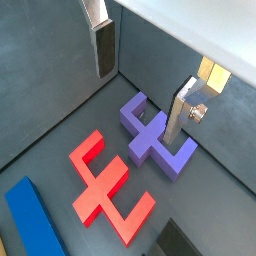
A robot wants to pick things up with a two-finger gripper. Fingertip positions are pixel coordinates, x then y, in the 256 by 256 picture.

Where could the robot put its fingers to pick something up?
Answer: [[77, 230], [118, 202]]

